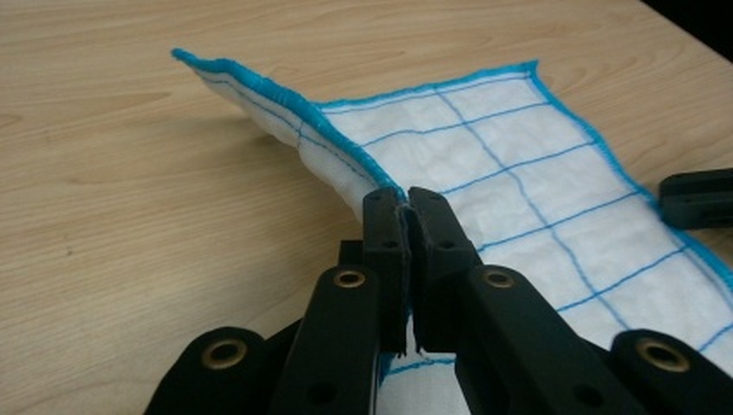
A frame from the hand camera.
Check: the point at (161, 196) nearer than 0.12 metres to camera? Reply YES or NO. NO.
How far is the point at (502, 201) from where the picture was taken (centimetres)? 22.8
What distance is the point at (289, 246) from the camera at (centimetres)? 18.4
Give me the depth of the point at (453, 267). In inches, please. 3.1
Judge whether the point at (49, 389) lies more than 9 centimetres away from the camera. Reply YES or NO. YES.
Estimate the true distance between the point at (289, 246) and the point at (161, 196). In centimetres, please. 6.9
